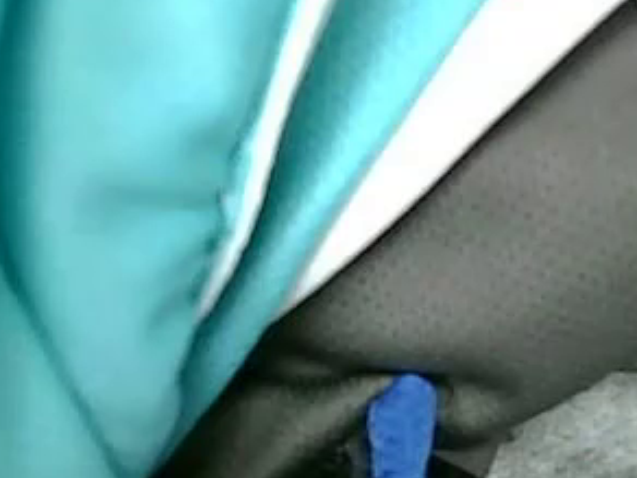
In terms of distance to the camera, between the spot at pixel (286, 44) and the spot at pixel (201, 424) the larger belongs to the spot at pixel (201, 424).
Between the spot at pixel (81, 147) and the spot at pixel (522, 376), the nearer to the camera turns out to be the spot at pixel (81, 147).
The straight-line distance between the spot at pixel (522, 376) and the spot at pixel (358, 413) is 0.8 inches.
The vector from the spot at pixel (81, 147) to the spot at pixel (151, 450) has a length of 1.2 inches.
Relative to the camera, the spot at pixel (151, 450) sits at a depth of 3.6 inches.
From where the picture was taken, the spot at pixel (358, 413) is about 4.5 inches away.
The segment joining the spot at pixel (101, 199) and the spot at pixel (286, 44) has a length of 0.7 inches.
